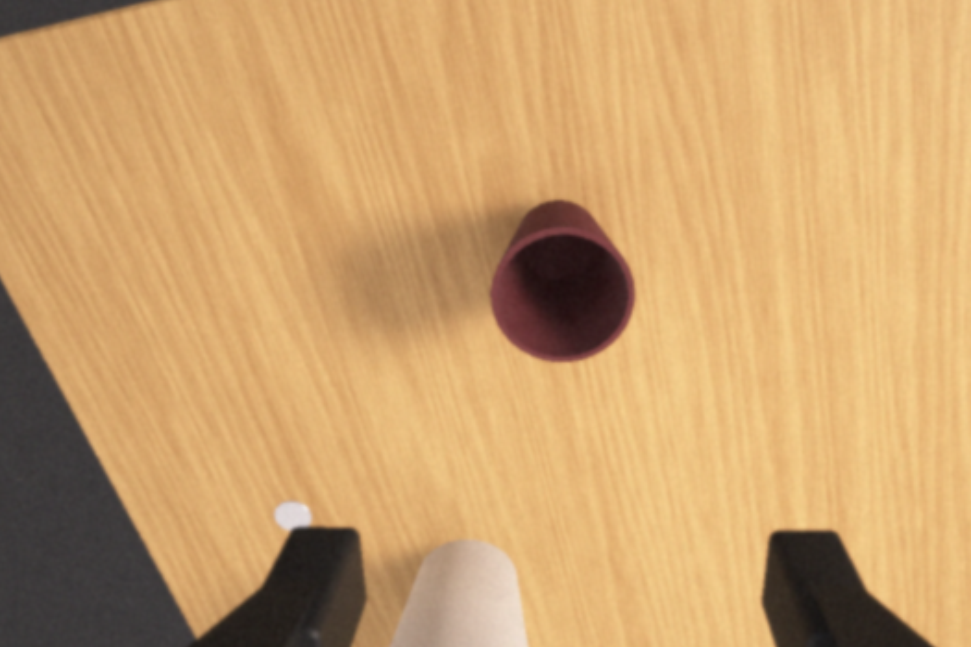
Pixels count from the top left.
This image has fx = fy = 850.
Where's the coin relative to the claw, left or right? -> left
Where's the point at 302,191 relative to the claw, left or right? -> left
If I wanted my jaws lined up with the cup near 561,285, how far would I slide sideways (m)? -> 0.002 to the left
